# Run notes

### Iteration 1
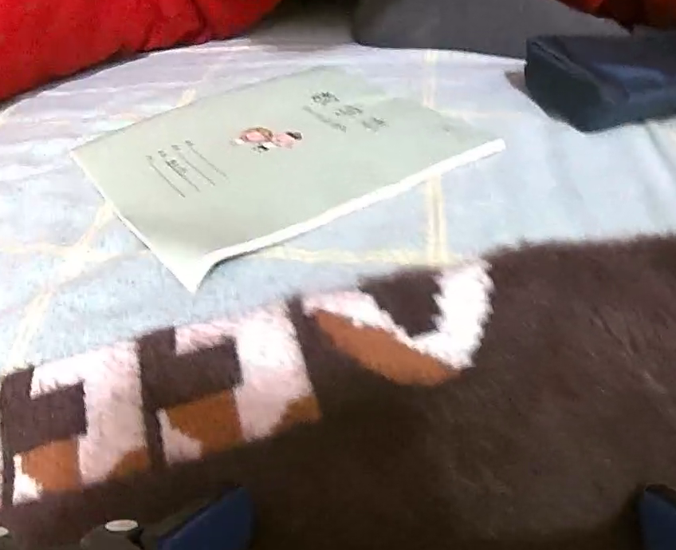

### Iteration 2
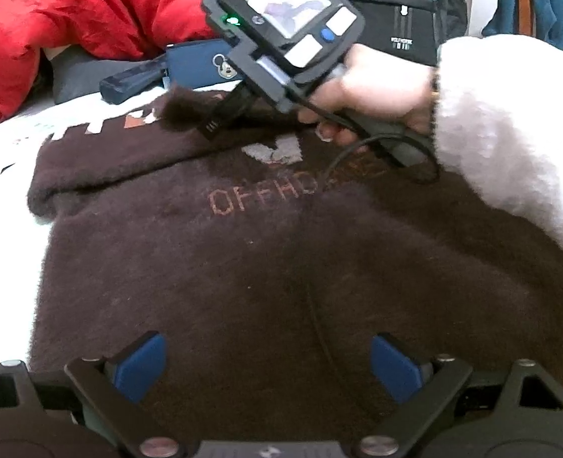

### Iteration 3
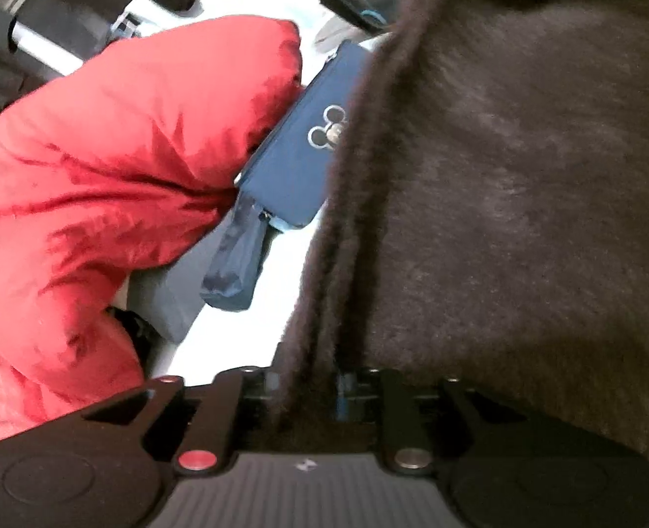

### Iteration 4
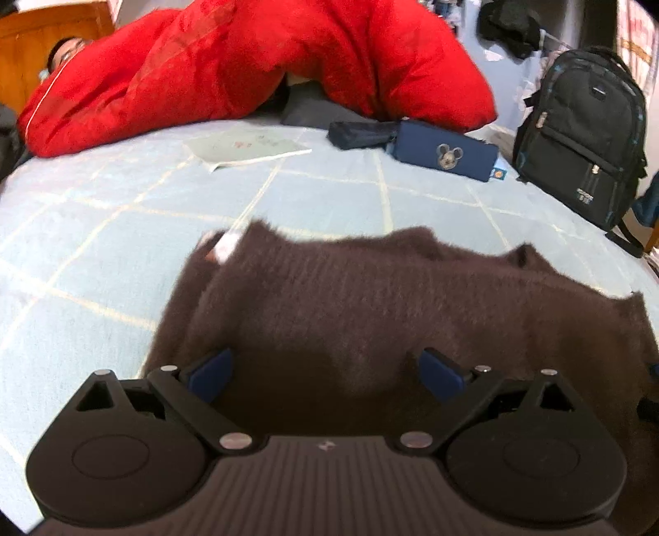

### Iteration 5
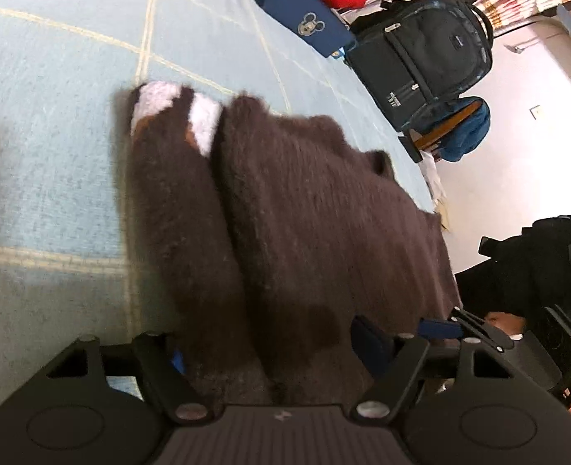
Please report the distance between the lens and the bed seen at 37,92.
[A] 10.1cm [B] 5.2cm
A
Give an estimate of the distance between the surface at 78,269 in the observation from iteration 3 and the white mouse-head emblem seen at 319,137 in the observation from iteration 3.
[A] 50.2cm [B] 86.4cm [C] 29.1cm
C
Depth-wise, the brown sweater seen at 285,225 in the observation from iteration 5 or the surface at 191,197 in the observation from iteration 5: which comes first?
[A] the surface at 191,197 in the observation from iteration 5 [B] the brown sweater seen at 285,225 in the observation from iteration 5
A
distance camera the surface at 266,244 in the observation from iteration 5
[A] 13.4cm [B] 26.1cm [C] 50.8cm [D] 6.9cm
A
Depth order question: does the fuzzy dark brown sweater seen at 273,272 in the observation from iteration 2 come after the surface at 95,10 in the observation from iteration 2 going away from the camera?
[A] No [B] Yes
A
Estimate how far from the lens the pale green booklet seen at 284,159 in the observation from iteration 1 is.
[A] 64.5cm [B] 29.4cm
B
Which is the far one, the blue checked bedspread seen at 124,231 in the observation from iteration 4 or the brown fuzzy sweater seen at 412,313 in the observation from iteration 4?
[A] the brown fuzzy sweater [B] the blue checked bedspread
B
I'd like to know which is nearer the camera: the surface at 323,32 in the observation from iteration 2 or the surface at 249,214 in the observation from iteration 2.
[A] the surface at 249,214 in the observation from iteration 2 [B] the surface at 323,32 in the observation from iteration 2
B
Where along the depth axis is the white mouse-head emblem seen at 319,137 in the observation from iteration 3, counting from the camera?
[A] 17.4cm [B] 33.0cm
B
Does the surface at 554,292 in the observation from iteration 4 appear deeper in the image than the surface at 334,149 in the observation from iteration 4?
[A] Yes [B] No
B
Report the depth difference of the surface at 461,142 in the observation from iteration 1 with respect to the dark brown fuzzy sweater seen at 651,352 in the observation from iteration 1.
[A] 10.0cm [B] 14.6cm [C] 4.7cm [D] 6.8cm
B
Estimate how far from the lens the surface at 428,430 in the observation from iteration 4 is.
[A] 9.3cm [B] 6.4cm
B
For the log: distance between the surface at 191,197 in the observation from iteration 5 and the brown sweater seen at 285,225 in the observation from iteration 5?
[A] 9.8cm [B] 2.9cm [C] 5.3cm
C
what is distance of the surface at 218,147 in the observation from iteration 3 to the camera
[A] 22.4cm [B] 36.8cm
B
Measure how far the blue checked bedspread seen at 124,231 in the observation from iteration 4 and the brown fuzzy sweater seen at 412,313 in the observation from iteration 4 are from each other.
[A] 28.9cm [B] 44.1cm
A
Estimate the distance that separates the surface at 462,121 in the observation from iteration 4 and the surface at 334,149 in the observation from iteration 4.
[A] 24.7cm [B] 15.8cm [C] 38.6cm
A
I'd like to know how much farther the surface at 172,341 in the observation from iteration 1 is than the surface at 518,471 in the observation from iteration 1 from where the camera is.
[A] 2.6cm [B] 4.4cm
B
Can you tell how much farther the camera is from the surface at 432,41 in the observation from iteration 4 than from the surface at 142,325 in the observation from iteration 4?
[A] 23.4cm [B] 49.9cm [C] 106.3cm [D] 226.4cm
A
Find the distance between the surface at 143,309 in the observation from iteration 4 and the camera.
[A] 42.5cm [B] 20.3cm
B
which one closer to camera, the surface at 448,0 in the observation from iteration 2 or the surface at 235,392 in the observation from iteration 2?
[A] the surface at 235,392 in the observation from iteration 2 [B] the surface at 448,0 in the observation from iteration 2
A
